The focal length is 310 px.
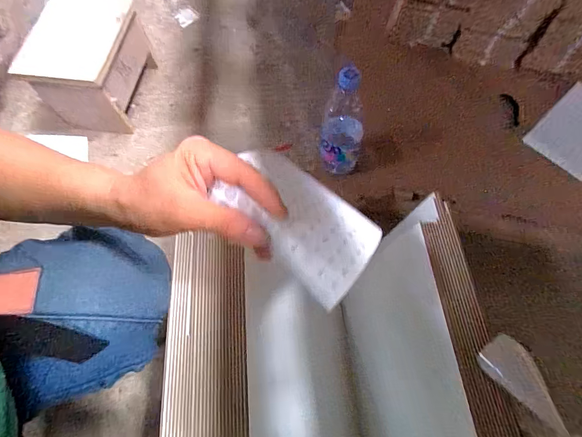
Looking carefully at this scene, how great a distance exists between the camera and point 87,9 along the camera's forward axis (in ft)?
2.125

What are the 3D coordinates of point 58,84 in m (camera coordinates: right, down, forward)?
(-0.461, -0.266, 0.618)

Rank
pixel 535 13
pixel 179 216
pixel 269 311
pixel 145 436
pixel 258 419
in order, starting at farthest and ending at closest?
pixel 535 13 → pixel 145 436 → pixel 269 311 → pixel 258 419 → pixel 179 216

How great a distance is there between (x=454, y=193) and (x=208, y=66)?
71.9 cm

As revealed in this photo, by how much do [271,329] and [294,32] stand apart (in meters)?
0.845

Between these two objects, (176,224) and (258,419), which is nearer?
(176,224)

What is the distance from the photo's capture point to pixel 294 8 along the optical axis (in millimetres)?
921

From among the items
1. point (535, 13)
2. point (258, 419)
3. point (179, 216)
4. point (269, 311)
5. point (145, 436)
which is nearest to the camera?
point (179, 216)

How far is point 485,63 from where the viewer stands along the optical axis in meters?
0.699

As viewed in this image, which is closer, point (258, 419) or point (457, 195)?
point (258, 419)

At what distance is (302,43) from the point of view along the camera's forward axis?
0.889 m

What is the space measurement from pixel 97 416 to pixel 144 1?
3.653ft

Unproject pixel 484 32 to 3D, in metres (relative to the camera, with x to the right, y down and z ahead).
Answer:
(0.401, -0.384, 0.646)

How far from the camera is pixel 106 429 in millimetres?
526

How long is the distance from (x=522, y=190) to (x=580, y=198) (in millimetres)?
95

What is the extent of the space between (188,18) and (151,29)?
11.3 cm

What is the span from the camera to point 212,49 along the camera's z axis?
2.963 ft

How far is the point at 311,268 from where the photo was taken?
0.205 meters

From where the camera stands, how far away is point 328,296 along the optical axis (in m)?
0.204

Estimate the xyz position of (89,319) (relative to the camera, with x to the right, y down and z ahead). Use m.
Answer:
(-0.164, 0.083, 0.255)

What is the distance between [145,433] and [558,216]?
2.667ft

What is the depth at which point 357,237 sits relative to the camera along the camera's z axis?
234mm
